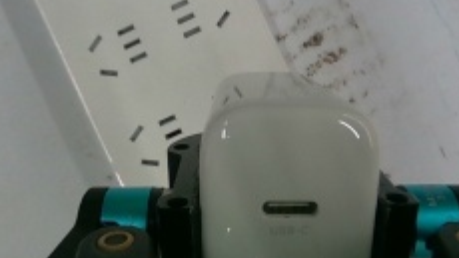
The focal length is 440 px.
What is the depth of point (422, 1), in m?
0.21
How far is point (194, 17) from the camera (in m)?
0.18
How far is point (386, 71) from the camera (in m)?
0.21
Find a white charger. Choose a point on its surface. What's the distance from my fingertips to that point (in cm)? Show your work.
Where the fingertips would meet: at (257, 168), depth ≈ 11.2 cm
White charger: at (290, 163), depth ≈ 7.5 cm
Ahead = object depth - fingertip depth = 7.5 - 11.2 = -3.7 cm
Right of the fingertips ≈ 0.3 cm
Down from the fingertips ≈ -0.3 cm
Distance = sqrt(ahead^2 + right^2 + down^2) = sqrt((-3.7)^2 + 0.3^2 + (-0.3)^2) = 3.7 cm
